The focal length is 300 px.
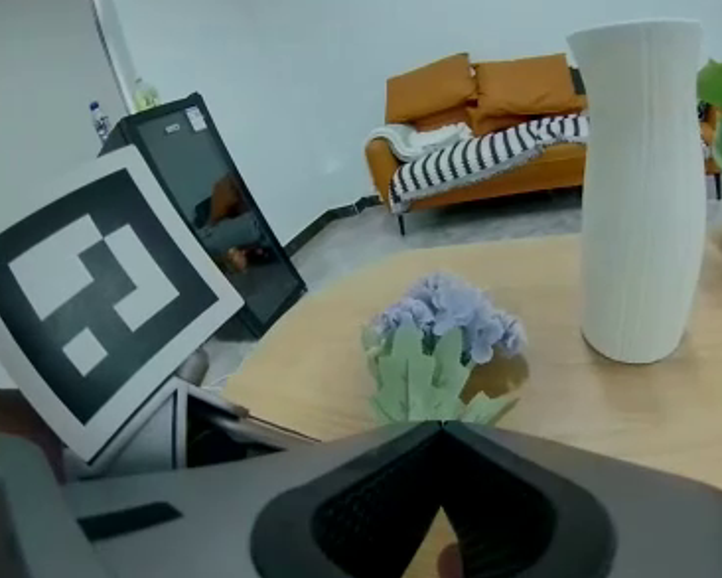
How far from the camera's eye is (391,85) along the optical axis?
158.0 centimetres

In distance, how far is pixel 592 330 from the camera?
191 millimetres

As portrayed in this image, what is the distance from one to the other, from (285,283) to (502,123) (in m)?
1.398

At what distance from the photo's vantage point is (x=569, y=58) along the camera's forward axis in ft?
3.569

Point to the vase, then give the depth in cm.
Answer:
(636, 190), 11.2 cm

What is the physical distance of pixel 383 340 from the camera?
223mm

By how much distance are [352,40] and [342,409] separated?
215.1 cm

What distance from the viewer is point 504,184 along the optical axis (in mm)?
1181

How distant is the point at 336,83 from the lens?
184.4 cm

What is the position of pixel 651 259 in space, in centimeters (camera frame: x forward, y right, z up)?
(12.3, 17.1, 1.7)

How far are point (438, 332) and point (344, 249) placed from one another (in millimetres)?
1730

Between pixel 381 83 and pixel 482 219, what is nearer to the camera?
pixel 482 219

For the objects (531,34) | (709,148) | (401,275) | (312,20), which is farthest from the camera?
(312,20)

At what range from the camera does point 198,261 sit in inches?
3.69

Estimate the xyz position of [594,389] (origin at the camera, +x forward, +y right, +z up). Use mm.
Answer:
(175, 172, -81)

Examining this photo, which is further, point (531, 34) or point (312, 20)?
point (312, 20)

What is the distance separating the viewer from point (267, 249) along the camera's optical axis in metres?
1.479

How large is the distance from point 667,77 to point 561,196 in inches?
61.30
